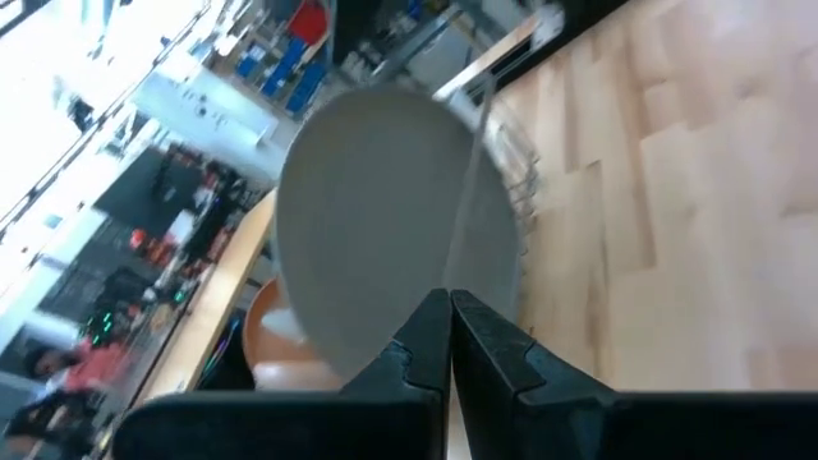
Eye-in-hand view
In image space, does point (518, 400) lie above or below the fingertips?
below
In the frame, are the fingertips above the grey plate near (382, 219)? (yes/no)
no
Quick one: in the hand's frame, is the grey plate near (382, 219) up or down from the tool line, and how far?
down 2.0 inches
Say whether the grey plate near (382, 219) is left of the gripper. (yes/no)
yes
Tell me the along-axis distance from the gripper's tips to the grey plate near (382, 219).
9.0 inches
